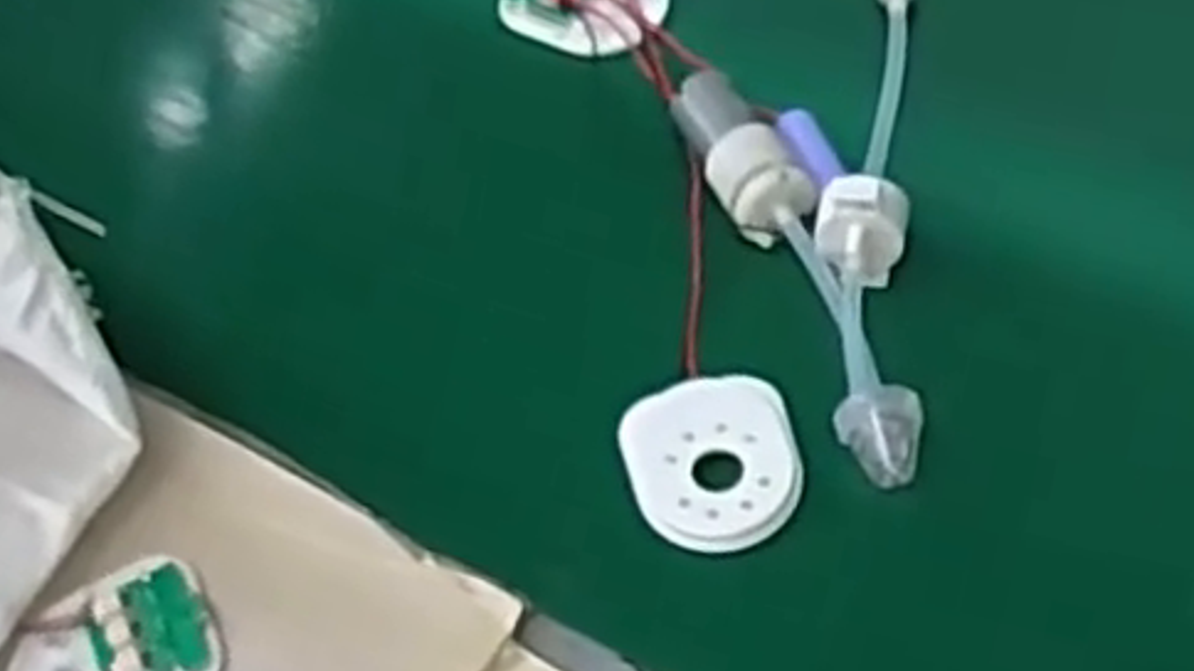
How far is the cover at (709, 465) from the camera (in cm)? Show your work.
Edge pixels: (622, 463), (802, 463)
Physical size ≈ 5.2 cm
Size in the image = 802 − 622 = 180 px
Focal length ≈ 1620 px
Depth = focal length × physical size ÷ size in the image = 1620 × 5.2 ÷ 180 = 46.8 cm
